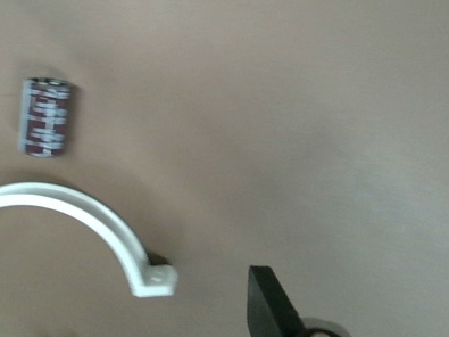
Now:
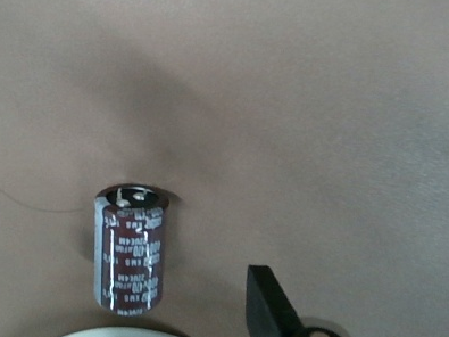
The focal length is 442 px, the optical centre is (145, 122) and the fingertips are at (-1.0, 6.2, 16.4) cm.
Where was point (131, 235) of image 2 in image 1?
[45, 101]
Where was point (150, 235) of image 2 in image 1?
[59, 103]
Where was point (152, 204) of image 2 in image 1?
[62, 85]
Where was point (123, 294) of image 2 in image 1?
[37, 141]
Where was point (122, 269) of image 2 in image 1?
[37, 124]
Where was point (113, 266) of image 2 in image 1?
[31, 121]
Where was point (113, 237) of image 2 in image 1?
[33, 101]
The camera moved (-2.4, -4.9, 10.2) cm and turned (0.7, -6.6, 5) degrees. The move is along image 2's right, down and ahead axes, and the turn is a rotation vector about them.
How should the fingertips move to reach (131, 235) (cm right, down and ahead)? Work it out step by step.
Match in image 1: (45, 101)
Lens distortion: small
With the camera's turn undone = (45, 101) rotated by (-0.7, 6.6, -5) degrees = (96, 113)
Disparity in y = 113 - 235 = -122 px
Pixels from centre = 113 - 122 = -9 px
Depth = (focal length * move down - pixels from centre * move ahead) / disparity = (442 * (-4.9) - (-9) * 10.2) / (-122) = (-2165.8 - (-91.8)) / (-122) = -2074 / (-122) = 17.0 cm
Right of the camera = (x - centre x) * depth / focal length = (131 - 145) * 17.0 / 442 = -0.5 cm
Down from the camera = (y - centre y) * depth / focal length = (235 - 122) * 17.0 / 442 = 4.3 cm
Offset = (right, down, depth) - fingertips = (-0.5, 4.3, 17.0) - (-1.0, 6.2, 16.4) = (0.5, -1.9, 0.6) cm
Would the fingertips close on that exact spot? no
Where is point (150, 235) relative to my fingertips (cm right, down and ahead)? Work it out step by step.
Match in image 1: (59, 103)
Lens distortion: small
With the camera's turn undone = (59, 103) rotated by (-0.7, 6.6, -5) degrees = (110, 114)
Disparity in y = 114 - 235 = -121 px
Pixels from centre = 114 - 122 = -8 px
Depth = (focal length * move down - pixels from centre * move ahead) / disparity = (442 * (-4.9) - (-8) * 10.2) / (-121) = (-2165.8 - (-81.6)) / (-121) = -2084.2 / (-121) = 17.2 cm
Right of the camera = (x - centre x) * depth / focal length = (150 - 145) * 17.2 / 442 = 0.2 cm
Down from the camera = (y - centre y) * depth / focal length = (235 - 122) * 17.2 / 442 = 4.4 cm
Offset = (right, down, depth) - fingertips = (0.2, 4.4, 17.2) - (-1.0, 6.2, 16.4) = (1.2, -1.8, 0.8) cm
Would the fingertips close on that exact spot? maybe
